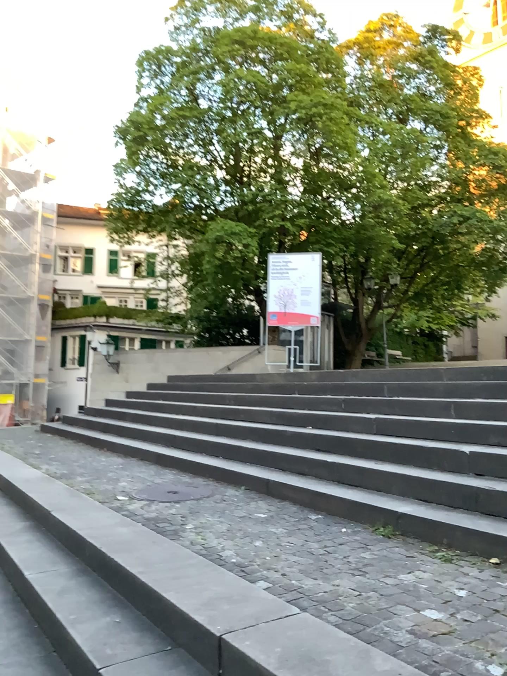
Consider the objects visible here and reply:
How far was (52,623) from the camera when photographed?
2.45 metres

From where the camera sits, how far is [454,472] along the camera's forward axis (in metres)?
3.54

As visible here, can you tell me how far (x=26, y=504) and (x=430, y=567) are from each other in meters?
3.08

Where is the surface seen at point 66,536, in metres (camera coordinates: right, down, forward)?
(-1.17, 1.29, 3.52)

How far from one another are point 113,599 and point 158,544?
382 millimetres

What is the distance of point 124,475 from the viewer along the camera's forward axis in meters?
4.87

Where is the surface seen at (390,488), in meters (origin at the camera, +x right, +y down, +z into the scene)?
(0.88, 1.00, 3.58)

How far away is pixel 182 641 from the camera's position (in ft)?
6.58

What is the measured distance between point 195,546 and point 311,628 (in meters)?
1.14

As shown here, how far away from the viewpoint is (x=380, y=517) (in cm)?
333

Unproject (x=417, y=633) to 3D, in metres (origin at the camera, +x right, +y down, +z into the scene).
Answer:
(0.55, 1.01, 1.88)

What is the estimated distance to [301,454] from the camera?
4.79m

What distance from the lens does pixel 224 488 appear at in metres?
4.46

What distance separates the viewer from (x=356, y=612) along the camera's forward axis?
2.06 m

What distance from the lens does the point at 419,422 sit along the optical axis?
4406 mm
